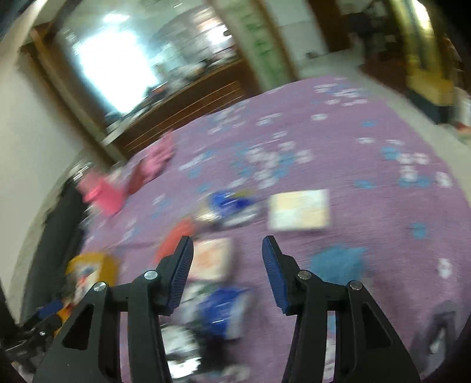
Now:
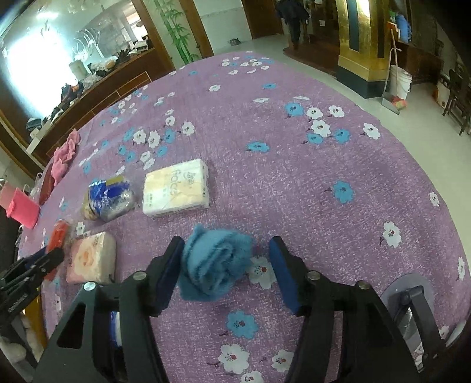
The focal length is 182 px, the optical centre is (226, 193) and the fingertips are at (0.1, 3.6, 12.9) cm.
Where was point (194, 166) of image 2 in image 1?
[320, 196]
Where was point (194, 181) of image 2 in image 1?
[320, 208]
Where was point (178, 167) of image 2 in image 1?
[307, 194]
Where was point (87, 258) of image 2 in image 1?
[208, 258]
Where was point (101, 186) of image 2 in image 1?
[226, 197]
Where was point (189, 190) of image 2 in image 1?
[316, 215]
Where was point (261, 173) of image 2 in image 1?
[366, 208]
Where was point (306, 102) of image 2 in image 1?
[399, 146]
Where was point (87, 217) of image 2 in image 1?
[201, 221]
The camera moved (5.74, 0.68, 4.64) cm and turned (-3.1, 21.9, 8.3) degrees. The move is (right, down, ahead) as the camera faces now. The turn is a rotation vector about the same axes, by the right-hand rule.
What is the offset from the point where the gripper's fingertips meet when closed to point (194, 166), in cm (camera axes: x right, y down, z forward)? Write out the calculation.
Same point in image 1: (320, 196)
Lens distortion: too large to triangulate
Depth by eye: about 16.7 cm
Right of the camera = (x - centre x) * depth / focal length = (194 - 226) * 16.7 / 182 = -2.9 cm
Down from the camera = (y - centre y) * depth / focal length = (166 - 193) * 16.7 / 182 = -2.5 cm
Offset = (right, down, depth) - fingertips = (-2.9, -2.5, 16.7) - (0.1, 3.6, 12.9) = (-3.0, -6.1, 3.8) cm
Would closing now pinch that exact spot? no
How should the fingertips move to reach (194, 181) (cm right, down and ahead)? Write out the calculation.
Same point in image 1: (320, 208)
Lens distortion: too large to triangulate
Depth by eye: about 16.0 cm
Right of the camera = (x - centre x) * depth / focal length = (194 - 226) * 16.0 / 182 = -2.8 cm
Down from the camera = (y - centre y) * depth / focal length = (181 - 193) * 16.0 / 182 = -1.1 cm
Offset = (right, down, depth) - fingertips = (-2.8, -1.1, 16.0) - (0.1, 3.6, 12.9) = (-2.9, -4.7, 3.1) cm
Would closing now pinch that exact spot? no
